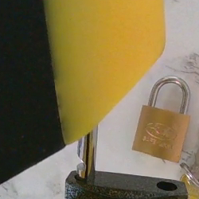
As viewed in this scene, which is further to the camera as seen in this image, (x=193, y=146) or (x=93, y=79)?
(x=193, y=146)

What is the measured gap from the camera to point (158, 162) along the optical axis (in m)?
0.16

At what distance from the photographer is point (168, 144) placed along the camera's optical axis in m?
0.15

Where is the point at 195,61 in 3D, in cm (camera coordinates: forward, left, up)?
(16.3, -5.0, 2.0)

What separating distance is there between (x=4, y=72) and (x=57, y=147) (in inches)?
0.58

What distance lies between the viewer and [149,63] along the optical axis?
6.9 cm

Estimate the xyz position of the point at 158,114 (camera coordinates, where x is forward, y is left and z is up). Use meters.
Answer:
(0.154, -0.030, -0.007)

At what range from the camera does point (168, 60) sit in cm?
16.7

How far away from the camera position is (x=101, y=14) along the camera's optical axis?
52 mm

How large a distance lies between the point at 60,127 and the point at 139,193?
3.5 cm

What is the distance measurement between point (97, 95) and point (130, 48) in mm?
13

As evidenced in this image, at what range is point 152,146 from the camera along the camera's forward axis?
0.15 m

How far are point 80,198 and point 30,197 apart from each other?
0.372 feet

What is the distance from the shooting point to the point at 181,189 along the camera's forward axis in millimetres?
80

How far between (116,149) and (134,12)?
117 millimetres

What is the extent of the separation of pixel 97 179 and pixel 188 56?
0.338 feet

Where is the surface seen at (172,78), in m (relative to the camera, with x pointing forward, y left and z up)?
(0.164, -0.038, 0.011)

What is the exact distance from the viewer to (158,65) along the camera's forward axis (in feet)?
0.55

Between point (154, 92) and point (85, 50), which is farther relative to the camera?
point (154, 92)

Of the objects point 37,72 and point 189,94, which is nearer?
point 37,72

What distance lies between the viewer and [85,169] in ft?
0.27
